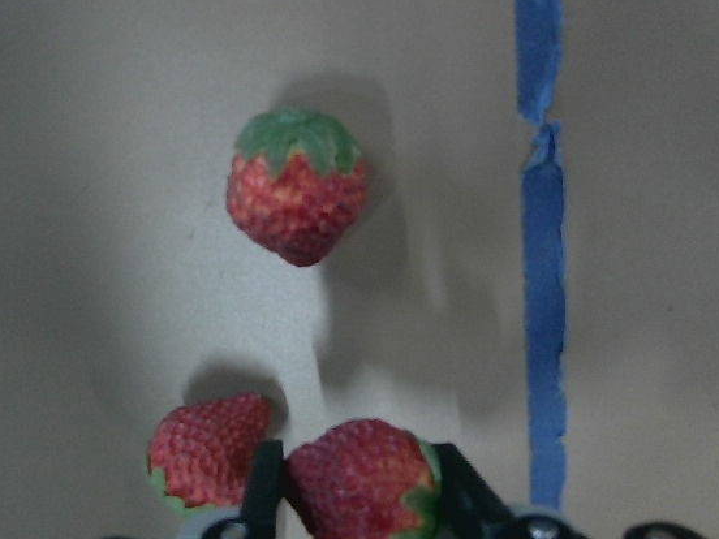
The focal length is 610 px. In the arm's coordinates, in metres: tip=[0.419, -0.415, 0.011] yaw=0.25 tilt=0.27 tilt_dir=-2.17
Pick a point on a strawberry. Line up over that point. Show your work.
Strawberry: at (297, 186)
Where the gripper would land: (364, 445)
Gap right in the picture: about -0.009 m
Gap up in the picture: about 0.081 m
Picture right, in the arm's axes = (cos(yaw), sin(yaw)) = (cos(0.25), sin(0.25)) = (0.969, 0.247)
Picture up, in the arm's axes = (-sin(yaw), cos(yaw)) = (-0.247, 0.969)
Move = gap right * picture right + gap up * picture up = -0.009 * (0.969, 0.247) + 0.081 * (-0.247, 0.969) = (-0.029, 0.076) m
New position = tip + move = (0.419, -0.415) + (-0.029, 0.076) = (0.390, -0.339) m
Distance to move = sqrt((-0.029)^2 + 0.076^2) = 0.081 m
Already lined up (within 0.02 m)? 0.081 >= 0.02, so no
